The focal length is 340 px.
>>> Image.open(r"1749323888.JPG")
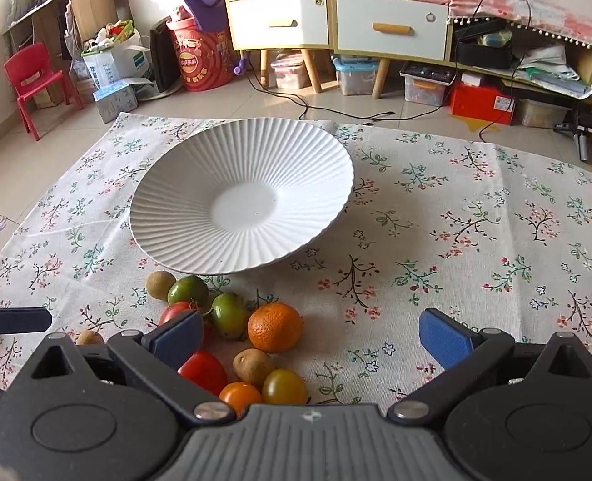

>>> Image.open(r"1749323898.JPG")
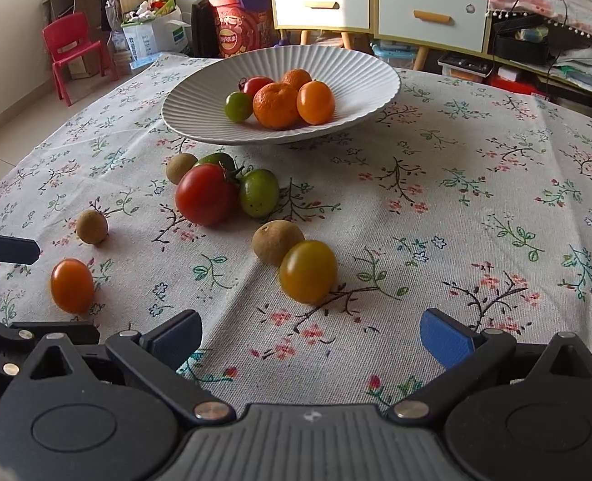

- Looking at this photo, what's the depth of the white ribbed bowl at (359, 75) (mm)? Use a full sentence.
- The z-distance from the camera to the white ribbed bowl at (359, 75) is 298 mm.
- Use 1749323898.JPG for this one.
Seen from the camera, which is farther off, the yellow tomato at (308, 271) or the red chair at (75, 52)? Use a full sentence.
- Between the red chair at (75, 52) and the yellow tomato at (308, 271), the one that lies farther from the camera is the red chair.
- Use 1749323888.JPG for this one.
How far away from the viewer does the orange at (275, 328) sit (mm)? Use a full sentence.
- Looking through the camera, the orange at (275, 328) is about 216 mm away.
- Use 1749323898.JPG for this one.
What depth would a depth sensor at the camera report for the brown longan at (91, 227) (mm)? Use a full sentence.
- The photo places the brown longan at (91, 227) at a depth of 210 mm.
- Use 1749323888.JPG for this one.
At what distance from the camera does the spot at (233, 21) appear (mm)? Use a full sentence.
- The distance from the camera to the spot at (233, 21) is 1045 mm.
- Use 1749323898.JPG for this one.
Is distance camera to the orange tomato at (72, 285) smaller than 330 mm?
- Yes
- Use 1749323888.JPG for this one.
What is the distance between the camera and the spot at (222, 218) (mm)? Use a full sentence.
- The spot at (222, 218) sits 322 mm from the camera.
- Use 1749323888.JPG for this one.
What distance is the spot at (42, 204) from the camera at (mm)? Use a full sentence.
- The distance from the camera to the spot at (42, 204) is 395 mm.
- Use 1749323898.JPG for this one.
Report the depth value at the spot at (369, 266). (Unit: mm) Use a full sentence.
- From the look of it, the spot at (369, 266) is 183 mm from the camera.
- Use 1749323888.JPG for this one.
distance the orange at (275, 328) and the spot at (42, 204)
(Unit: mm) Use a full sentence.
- The real-world distance between the orange at (275, 328) and the spot at (42, 204) is approximately 418 mm.
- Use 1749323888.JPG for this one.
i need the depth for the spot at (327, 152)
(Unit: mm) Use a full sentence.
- The spot at (327, 152) sits 323 mm from the camera.
